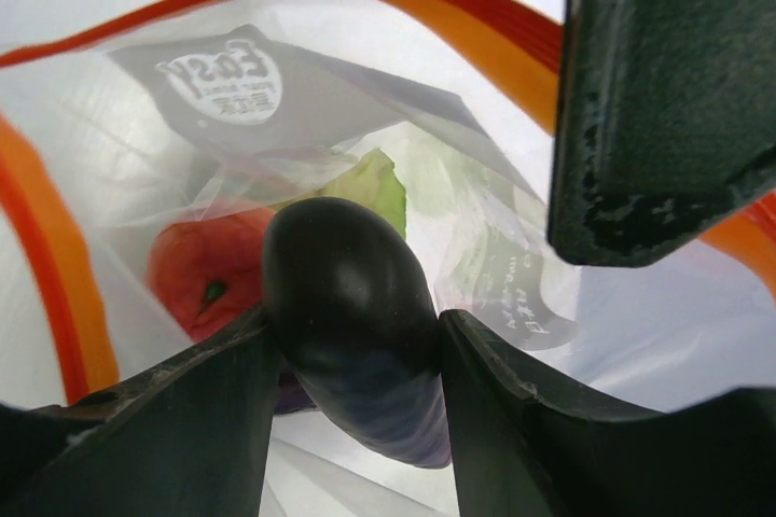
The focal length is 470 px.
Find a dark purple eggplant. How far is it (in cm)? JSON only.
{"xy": [347, 302], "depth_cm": 10.9}
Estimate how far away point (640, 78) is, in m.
0.045
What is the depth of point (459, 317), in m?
0.127
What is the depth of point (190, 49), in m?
0.245
